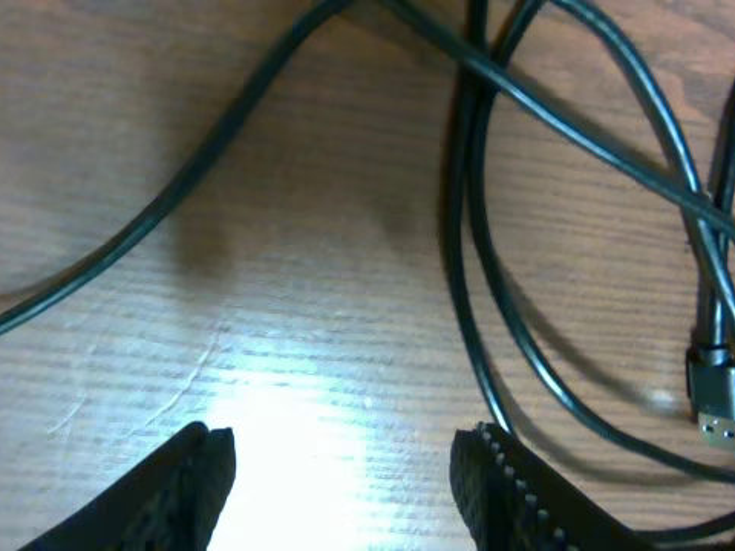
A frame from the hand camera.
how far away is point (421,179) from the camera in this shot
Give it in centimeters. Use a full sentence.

Measured from the camera, point (421,179) is 13.4 centimeters away.

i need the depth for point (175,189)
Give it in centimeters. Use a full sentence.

Point (175,189) is at a depth of 12.0 centimeters.

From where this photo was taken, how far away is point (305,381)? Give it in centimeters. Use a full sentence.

In this image, the depth of point (305,381) is roughly 13.9 centimeters.

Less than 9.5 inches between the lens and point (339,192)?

Yes

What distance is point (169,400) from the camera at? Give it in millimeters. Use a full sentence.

From the viewpoint of this photo, point (169,400) is 132 millimeters away.

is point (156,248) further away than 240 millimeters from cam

No

